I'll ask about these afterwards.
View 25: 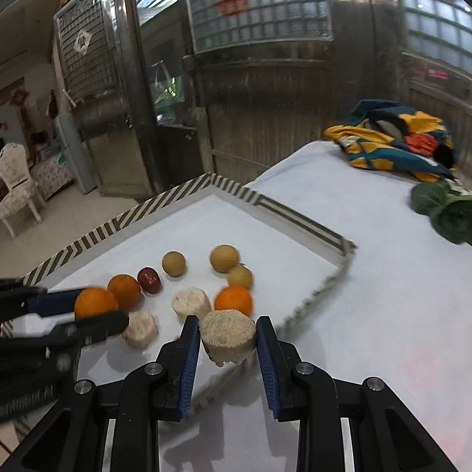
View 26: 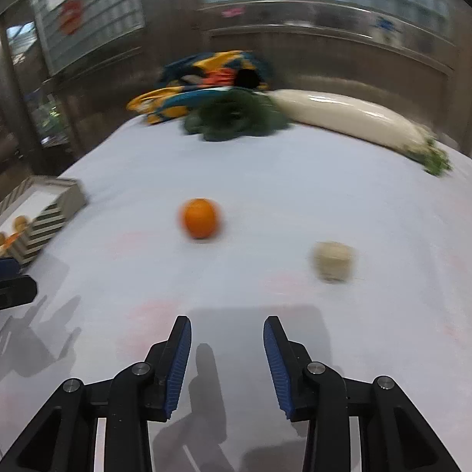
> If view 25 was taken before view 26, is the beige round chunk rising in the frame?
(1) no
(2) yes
(2)
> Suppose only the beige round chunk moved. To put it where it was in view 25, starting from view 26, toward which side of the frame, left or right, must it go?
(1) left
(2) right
(1)
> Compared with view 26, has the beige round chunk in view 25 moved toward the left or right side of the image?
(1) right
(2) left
(2)
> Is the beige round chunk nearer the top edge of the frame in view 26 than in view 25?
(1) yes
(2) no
(1)
